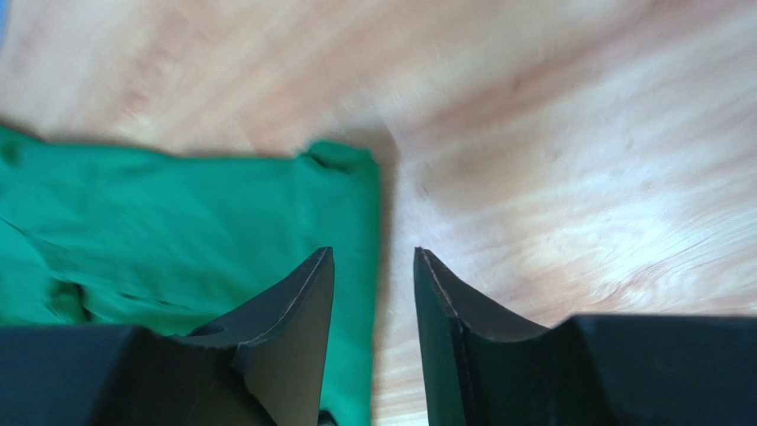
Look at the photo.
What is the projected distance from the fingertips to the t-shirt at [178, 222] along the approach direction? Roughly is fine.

0.08 m

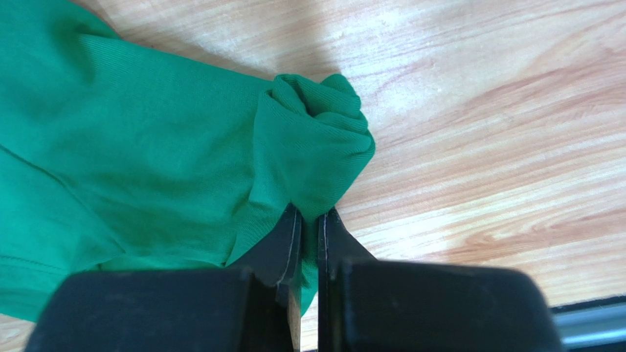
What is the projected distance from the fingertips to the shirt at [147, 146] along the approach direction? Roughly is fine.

0.03 m

